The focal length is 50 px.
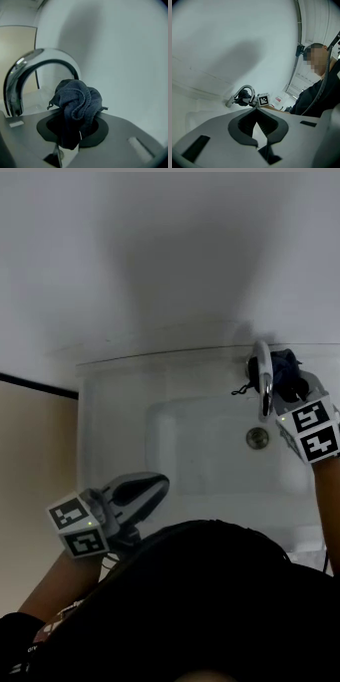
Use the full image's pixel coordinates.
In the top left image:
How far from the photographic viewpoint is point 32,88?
20.67 inches

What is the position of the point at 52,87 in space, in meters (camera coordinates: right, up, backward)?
(-0.255, -0.030, -0.371)

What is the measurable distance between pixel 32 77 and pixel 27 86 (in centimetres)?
15.1

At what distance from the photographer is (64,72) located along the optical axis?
259 mm

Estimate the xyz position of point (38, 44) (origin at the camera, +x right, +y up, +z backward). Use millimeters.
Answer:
(-548, 509, -405)

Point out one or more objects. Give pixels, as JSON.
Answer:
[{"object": "cloth", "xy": [76, 98]}, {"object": "chrome faucet", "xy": [20, 77]}]

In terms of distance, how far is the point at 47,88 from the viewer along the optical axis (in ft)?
1.376

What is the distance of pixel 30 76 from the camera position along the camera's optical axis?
0.499 meters

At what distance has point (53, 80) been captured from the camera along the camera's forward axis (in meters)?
0.332

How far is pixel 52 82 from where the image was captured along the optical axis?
1.145ft

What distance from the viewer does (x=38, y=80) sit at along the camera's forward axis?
549mm

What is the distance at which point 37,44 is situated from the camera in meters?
0.432
